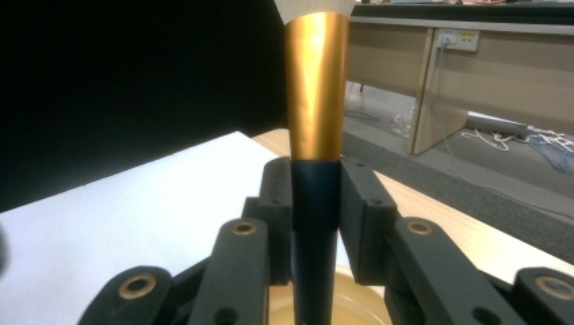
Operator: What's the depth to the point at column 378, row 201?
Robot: Somewhere near 0.07 meters.
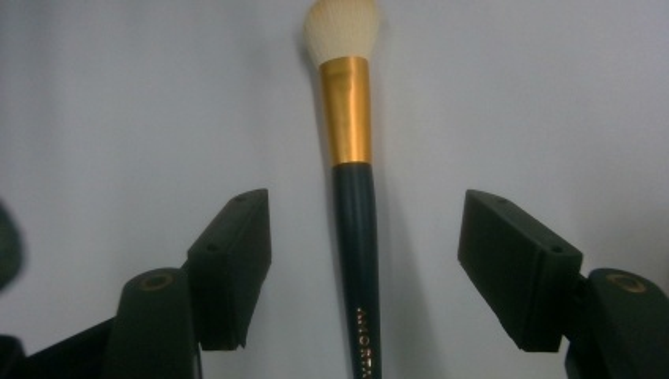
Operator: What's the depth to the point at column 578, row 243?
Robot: Somewhere near 0.14 meters.
